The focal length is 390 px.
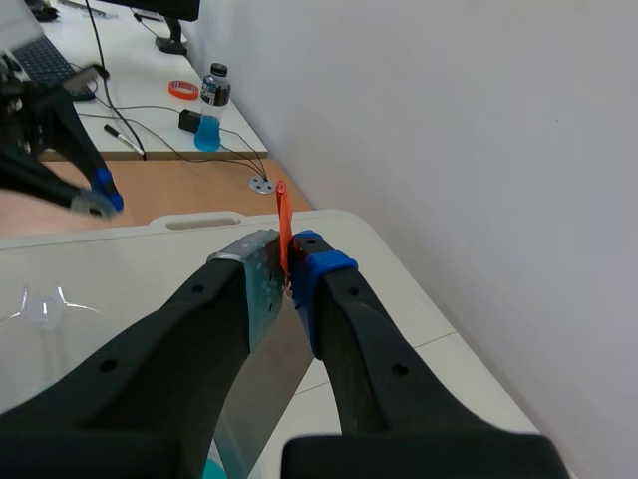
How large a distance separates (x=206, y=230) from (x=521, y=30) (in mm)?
524

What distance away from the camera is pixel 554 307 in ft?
1.83

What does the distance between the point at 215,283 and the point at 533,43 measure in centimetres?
61.7

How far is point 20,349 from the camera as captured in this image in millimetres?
341

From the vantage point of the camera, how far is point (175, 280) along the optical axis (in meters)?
0.45

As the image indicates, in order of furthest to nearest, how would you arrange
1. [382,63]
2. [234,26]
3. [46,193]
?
[234,26]
[382,63]
[46,193]

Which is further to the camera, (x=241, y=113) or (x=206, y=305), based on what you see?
(x=241, y=113)

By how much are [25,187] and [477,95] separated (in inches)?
23.68

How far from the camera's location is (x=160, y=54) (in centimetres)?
134.7

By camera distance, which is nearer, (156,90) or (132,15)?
(156,90)

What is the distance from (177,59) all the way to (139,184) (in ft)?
2.38

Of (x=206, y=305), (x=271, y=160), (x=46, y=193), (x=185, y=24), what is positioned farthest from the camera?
(x=185, y=24)

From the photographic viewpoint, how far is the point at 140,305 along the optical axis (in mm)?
413

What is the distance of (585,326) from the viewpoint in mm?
527

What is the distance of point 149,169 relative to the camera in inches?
35.59

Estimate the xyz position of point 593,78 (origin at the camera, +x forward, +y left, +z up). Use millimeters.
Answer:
(489, -342, 202)

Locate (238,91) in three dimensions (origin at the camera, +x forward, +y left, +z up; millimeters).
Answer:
(1256, 279, 470)

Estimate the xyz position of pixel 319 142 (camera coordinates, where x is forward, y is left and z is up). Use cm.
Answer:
(95.2, 1.4, 23.1)

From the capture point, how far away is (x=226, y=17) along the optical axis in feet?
4.12

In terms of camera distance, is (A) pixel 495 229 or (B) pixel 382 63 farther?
(B) pixel 382 63

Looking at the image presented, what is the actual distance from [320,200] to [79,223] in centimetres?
52.1

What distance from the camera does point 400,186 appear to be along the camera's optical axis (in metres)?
0.77

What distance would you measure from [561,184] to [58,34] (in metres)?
1.45
